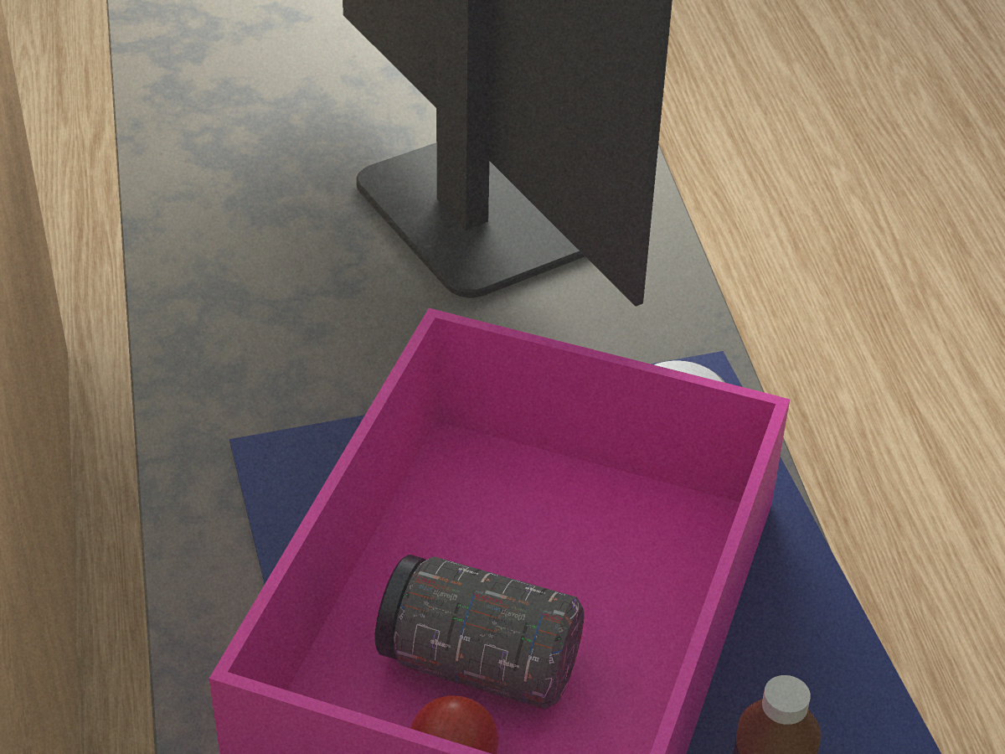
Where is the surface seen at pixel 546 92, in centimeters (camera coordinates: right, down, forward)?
(3.8, -24.3, 157.8)

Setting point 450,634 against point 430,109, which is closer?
point 450,634

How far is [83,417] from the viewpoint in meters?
2.781

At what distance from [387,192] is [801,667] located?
2.164 feet

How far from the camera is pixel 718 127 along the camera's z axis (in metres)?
3.361

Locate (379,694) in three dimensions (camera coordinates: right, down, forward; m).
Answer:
(-0.090, 0.234, 1.362)

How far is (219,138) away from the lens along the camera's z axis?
1872 millimetres

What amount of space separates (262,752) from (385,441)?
286 mm

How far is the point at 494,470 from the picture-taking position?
60.30 inches

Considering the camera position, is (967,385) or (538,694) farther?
(967,385)

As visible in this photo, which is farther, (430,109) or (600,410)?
(430,109)

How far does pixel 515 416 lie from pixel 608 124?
0.827 ft

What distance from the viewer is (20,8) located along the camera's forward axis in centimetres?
360.3

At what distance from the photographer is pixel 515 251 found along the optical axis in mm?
1734

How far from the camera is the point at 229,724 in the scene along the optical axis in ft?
4.109

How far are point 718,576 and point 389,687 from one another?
261mm

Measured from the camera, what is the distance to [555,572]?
145.2 centimetres

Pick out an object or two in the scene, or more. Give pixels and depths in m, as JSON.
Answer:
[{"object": "monitor", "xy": [536, 124], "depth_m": 1.614}]
